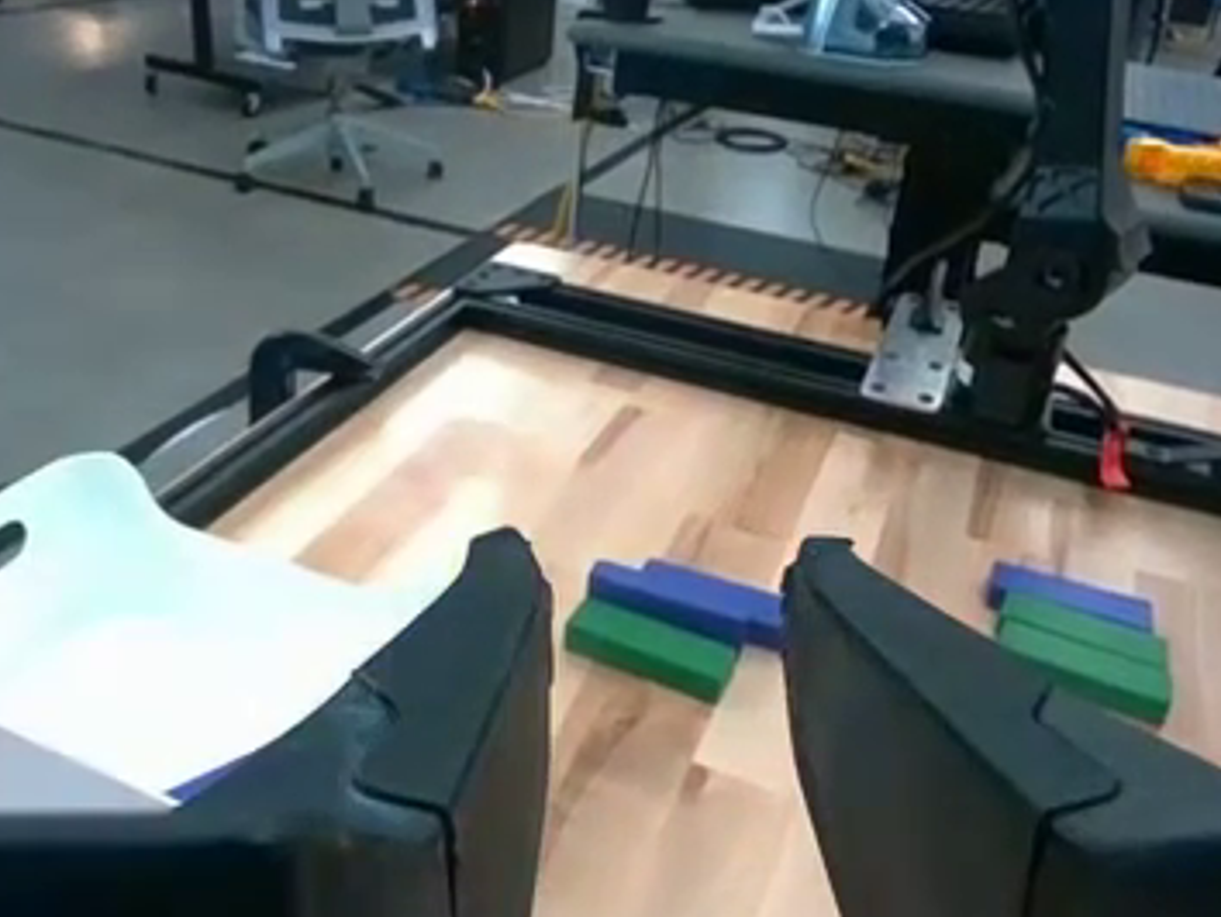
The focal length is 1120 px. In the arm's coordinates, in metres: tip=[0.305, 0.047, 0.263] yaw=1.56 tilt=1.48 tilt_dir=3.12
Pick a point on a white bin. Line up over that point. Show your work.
White bin: at (132, 653)
Where the gripper would land: below the image
Gap right in the image ≈ -0.172 m
Gap up in the image ≈ 0.292 m
Image right, in the arm's axes = (cos(yaw), sin(yaw)) = (cos(1.56), sin(1.56)) = (0.011, 1.000)
Image up, in the arm's axes = (-sin(yaw), cos(yaw)) = (-1.000, 0.011)
Move = gap right × image right + gap up × image up = -0.172 × (0.011, 1.000) + 0.292 × (-1.000, 0.011) = (-0.294, -0.169) m
New position = tip + move = (0.305, 0.047) + (-0.294, -0.169) = (0.011, -0.122) m
Length of the move = √((-0.294)² + (-0.169)²) = 0.339 m
Lined up before the move (within 0.02 m)? 0.339 ≥ 0.02, so no
